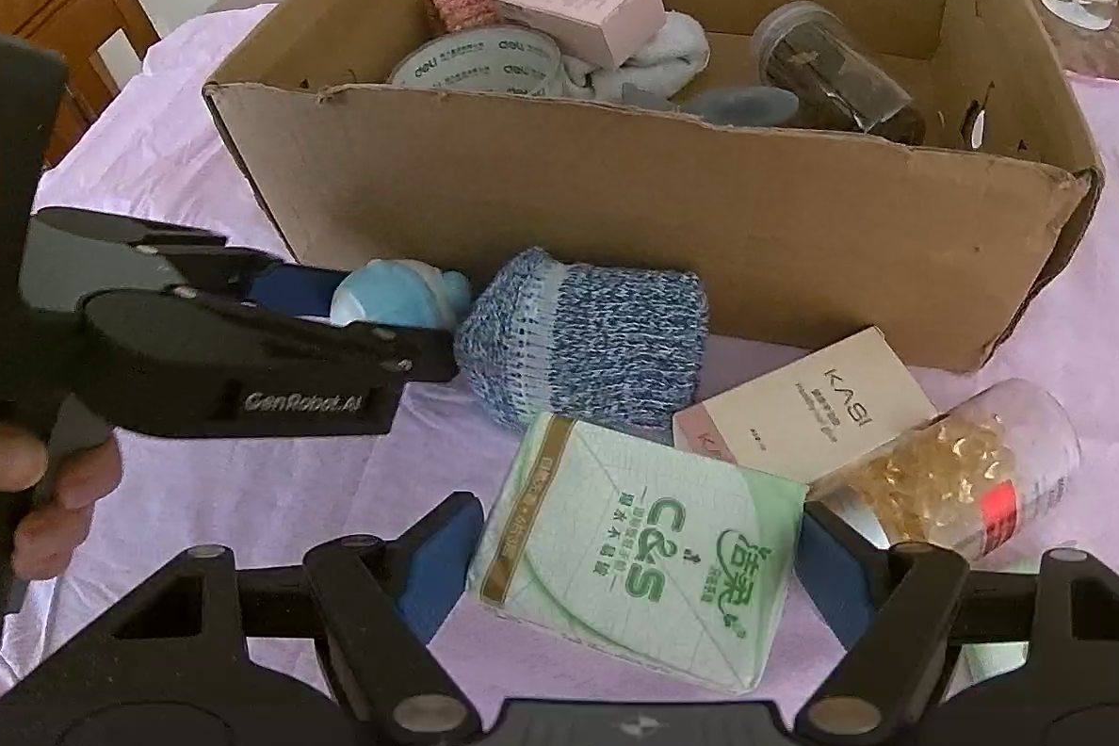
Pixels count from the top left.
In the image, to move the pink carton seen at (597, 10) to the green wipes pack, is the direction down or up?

Down

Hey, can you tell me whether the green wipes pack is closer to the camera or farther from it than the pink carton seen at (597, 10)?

Closer

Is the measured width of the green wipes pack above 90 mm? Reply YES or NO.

NO

